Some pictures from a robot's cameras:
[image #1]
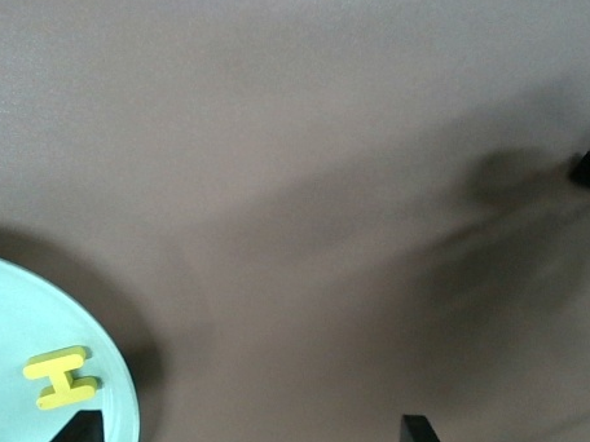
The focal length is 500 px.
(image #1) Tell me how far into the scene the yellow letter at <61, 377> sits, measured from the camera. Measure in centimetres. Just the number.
26.1
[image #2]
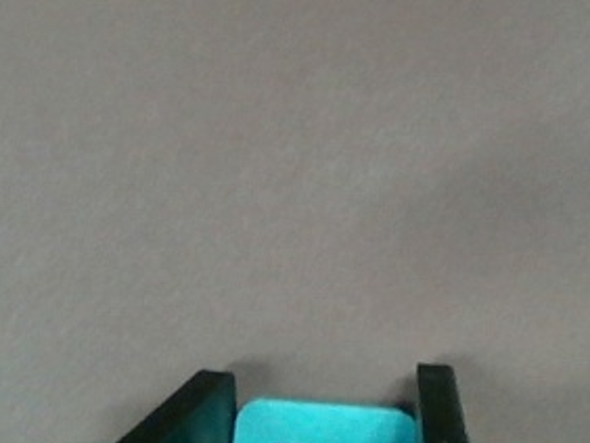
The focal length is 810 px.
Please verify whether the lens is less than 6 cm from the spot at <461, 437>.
no
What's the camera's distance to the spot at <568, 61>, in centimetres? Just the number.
16.8
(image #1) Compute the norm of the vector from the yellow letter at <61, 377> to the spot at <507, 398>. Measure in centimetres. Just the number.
29.0
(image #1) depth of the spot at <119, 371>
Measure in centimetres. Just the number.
25.4
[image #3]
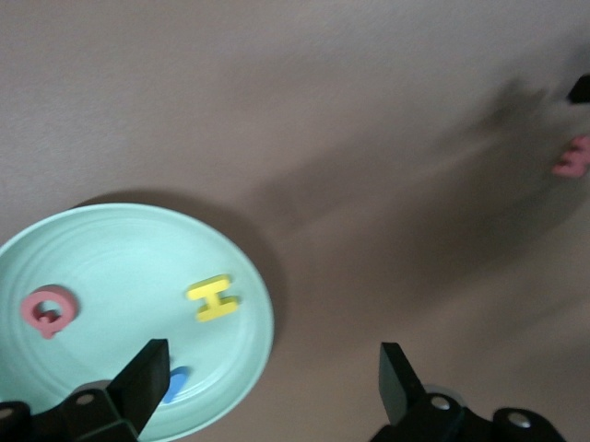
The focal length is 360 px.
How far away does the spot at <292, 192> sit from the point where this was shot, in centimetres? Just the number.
26.9
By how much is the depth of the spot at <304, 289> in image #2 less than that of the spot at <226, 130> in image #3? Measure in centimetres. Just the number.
8.1
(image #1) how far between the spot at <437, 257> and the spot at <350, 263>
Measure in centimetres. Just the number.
5.5
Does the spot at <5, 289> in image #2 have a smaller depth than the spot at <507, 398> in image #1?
yes
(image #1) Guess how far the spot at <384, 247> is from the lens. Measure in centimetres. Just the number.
29.3
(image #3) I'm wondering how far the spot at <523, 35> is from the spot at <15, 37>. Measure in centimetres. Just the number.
34.2
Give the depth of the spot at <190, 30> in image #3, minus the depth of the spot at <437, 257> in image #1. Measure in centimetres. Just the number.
-8.0
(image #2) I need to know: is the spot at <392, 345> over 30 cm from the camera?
no
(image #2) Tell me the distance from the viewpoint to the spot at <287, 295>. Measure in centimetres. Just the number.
16.4
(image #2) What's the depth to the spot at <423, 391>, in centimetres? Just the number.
15.0
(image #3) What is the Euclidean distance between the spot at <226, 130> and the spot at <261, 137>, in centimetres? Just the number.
2.5
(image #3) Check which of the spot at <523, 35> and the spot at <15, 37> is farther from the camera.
spot at <523, 35>
